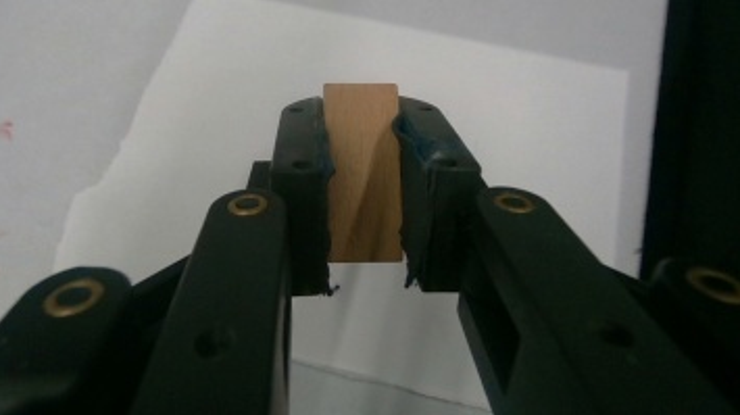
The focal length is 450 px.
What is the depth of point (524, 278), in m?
0.06
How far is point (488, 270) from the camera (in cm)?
7.2
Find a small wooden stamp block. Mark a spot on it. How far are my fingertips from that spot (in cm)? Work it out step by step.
Where the fingertips would meet: pixel (353, 147), depth ≈ 10.8 cm
Small wooden stamp block: pixel (363, 172), depth ≈ 9.9 cm
Forward = object depth - fingertip depth = 9.9 - 10.8 = -0.9 cm
Right of the fingertips ≈ 0.2 cm
Down from the fingertips ≈ 0.6 cm
Total distance = √(forward² + right² + down²) = √((-0.9)² + 0.2² + 0.6²) = 1.1 cm
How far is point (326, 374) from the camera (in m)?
0.12
